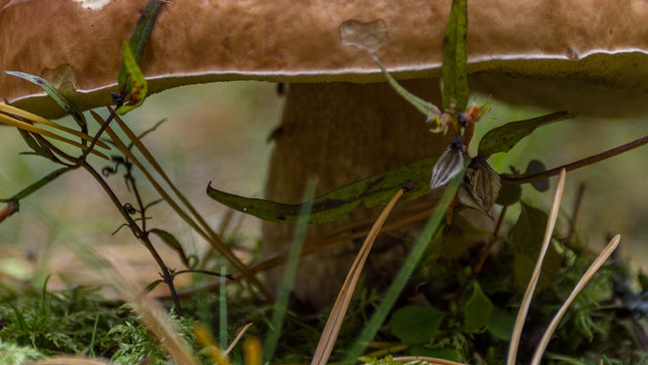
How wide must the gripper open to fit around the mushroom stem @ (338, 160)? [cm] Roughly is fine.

3 cm

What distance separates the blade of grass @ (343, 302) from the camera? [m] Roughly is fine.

0.18 m

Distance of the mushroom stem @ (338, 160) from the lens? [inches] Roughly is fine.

8 in

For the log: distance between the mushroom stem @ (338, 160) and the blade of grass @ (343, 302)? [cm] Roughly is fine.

3 cm

